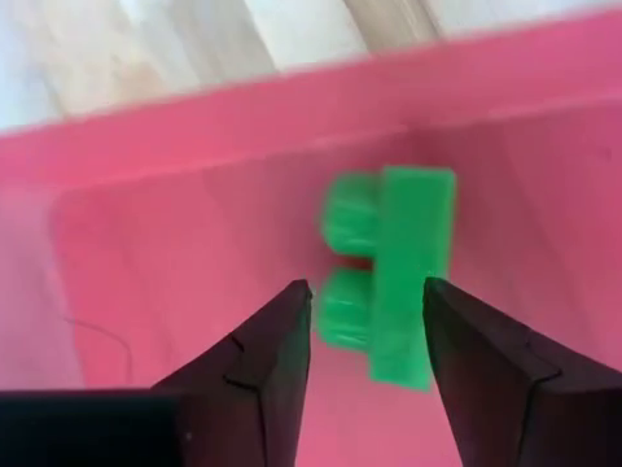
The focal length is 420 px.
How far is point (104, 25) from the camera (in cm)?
17.1
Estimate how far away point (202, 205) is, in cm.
17.4
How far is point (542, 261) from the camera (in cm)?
15.0
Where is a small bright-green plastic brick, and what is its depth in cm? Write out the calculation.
Pixel: (390, 209)
Edge pixels: (373, 378), (393, 166)
Span in the image = √((393 − 373)² + (378 − 166)²) = 213 px
Real span ≈ 6.8 cm
Distance = focal length × real span / span in the image = 420 × 6.8 / 213 = 13.4 cm
